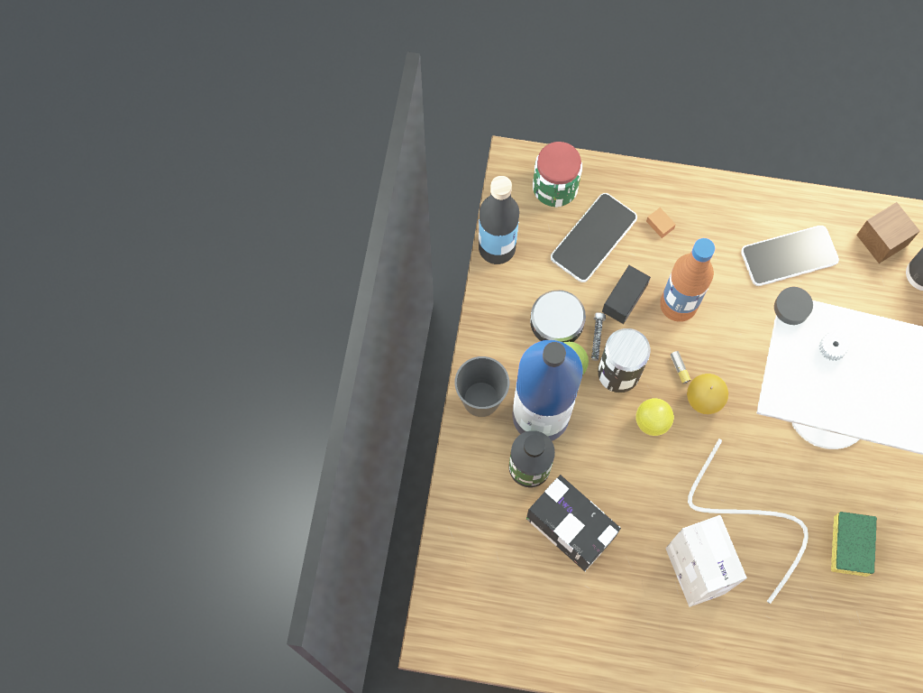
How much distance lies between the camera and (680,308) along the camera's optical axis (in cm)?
203.5

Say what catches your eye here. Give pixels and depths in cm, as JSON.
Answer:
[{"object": "bottle", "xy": [689, 282], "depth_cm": 194.9}, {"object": "cap", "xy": [793, 305], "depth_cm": 188.7}]

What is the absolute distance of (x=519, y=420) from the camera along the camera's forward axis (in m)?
1.973

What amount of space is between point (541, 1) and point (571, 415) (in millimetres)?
1567

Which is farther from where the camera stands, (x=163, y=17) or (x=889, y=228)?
(x=163, y=17)

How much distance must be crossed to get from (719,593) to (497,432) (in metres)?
0.407

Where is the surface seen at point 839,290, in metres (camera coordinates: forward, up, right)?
(2.108, 0.089, 0.600)

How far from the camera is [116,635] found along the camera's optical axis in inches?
110.30

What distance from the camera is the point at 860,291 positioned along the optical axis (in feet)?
6.916

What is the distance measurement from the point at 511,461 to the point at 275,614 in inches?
41.99

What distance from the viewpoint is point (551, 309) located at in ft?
6.759

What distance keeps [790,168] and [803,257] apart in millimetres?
1088

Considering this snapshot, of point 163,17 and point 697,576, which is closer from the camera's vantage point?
point 697,576

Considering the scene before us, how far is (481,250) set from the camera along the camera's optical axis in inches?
82.74

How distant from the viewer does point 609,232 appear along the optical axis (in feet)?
6.989

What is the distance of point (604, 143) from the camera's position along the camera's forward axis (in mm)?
3163

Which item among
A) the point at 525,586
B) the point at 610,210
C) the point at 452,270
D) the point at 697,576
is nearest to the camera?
the point at 697,576

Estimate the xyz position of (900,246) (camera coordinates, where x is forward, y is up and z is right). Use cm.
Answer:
(210.1, 15.7, 69.4)
